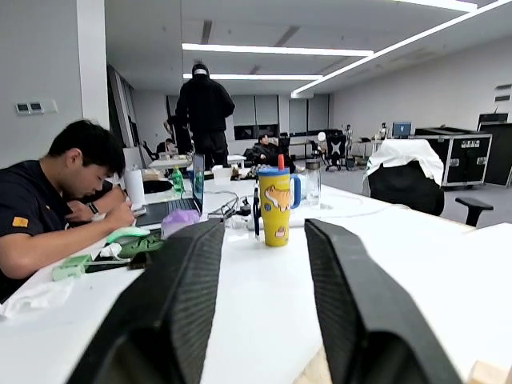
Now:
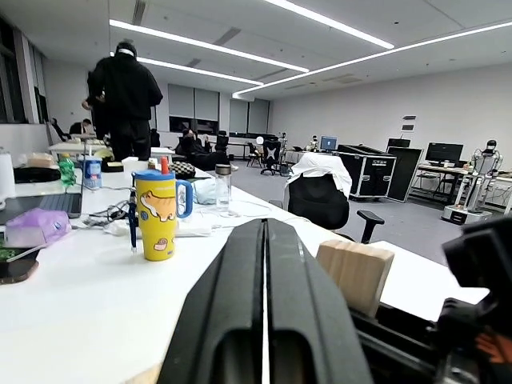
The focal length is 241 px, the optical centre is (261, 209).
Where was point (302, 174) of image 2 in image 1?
[382, 164]
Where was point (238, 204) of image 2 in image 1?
[327, 197]
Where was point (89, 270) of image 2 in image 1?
[229, 253]
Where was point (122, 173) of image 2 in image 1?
[213, 180]
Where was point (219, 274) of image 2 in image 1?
on the gripper
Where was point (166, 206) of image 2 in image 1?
[285, 197]
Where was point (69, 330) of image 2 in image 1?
[238, 295]
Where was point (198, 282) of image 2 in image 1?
on the gripper
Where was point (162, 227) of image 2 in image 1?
[282, 217]
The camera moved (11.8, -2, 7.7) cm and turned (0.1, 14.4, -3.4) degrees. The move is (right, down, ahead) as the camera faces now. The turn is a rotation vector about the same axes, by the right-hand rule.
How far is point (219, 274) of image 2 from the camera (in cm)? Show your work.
Match in image 1: it moves with the camera, so can't triangulate
Depth by eye: about 6.9 cm
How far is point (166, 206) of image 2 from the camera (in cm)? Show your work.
Match in image 1: (285, 197)
Lens distortion: small
With the camera's turn undone = (285, 197) rotated by (-0.1, -14.4, 3.4) degrees = (225, 197)
Disparity in x = 225 - 166 = 59 px
Pixels from centre = 225 - 261 = -36 px
Depth = (focal length * move right - pixels from centre * move ahead) / disparity = (241 * 11.8 - (-36) * 7.7) / 59 = (2843.8 - (-277.2)) / 59 = 3121 / 59 = 52.9 cm
